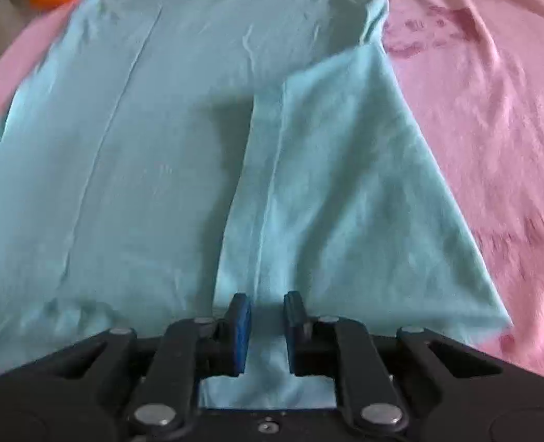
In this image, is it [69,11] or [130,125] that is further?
[69,11]

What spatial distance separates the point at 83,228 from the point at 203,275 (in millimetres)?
90

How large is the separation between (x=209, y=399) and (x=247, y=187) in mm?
108

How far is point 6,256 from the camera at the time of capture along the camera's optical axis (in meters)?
0.22

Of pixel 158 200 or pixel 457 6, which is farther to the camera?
pixel 457 6

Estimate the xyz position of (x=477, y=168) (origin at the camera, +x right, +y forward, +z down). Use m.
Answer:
(0.110, 0.186, -0.028)

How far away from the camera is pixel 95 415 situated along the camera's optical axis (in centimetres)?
5.3

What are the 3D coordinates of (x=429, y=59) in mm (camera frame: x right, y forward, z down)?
(110, 238, -112)

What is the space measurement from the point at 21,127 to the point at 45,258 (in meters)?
0.17

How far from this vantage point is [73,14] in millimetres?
401

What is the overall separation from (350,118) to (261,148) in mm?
53

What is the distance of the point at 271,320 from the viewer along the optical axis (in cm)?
16.2

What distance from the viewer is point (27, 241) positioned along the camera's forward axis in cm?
22.0

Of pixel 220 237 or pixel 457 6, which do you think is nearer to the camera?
pixel 220 237

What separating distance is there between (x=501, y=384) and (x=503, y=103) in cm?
20.8

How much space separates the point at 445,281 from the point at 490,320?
2.7 cm

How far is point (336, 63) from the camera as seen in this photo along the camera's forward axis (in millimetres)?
228

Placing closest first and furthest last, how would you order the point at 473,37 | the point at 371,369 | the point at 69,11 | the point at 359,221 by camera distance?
the point at 371,369
the point at 359,221
the point at 473,37
the point at 69,11

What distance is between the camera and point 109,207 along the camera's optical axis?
21.9cm

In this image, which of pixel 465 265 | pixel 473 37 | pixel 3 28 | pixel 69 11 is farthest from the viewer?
pixel 3 28

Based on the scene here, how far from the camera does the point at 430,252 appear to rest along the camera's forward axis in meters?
0.16

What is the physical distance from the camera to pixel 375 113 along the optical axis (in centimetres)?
20.9

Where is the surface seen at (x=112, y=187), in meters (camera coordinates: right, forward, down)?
(-0.099, 0.227, -0.021)
